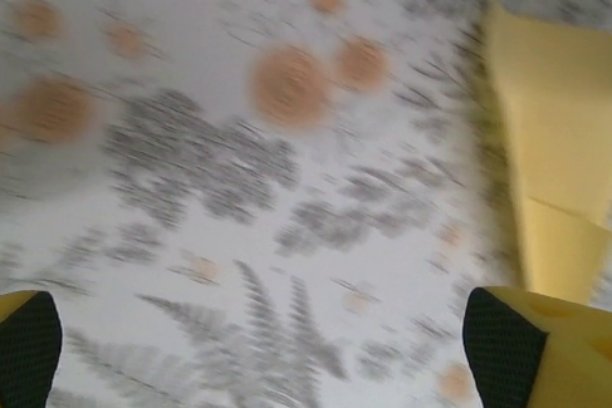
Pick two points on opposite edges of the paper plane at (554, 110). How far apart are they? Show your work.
Physical span ≈ 12.8 cm
Opposite edges: (518, 253), (575, 28)
Span in the image = √((575 − 518)² + (253 − 28)²) = 232 px
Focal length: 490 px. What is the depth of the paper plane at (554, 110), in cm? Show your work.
Distance from the camera = focal length × physical span ÷ span in the image = 490 × 12.8 ÷ 232 = 27.0 cm
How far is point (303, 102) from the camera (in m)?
0.236
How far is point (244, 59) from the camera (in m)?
0.231
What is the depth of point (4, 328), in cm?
7.6
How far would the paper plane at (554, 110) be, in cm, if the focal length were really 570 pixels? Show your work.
Distance from the camera = focal length × physical span ÷ span in the image = 570 × 12.8 ÷ 232 = 31.4 cm
